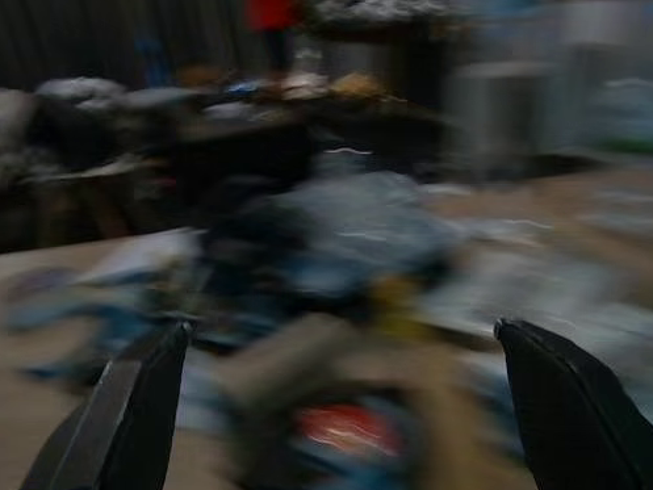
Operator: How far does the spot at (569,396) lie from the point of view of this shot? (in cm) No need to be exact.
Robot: About 8 centimeters.
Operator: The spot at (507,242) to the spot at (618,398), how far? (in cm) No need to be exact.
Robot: About 53 centimeters.
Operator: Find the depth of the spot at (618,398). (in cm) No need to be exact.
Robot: About 8 centimeters.
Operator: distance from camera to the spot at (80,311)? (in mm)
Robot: About 534 millimeters.
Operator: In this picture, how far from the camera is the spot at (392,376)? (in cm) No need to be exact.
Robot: About 39 centimeters.
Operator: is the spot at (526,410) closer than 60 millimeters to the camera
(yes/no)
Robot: No.
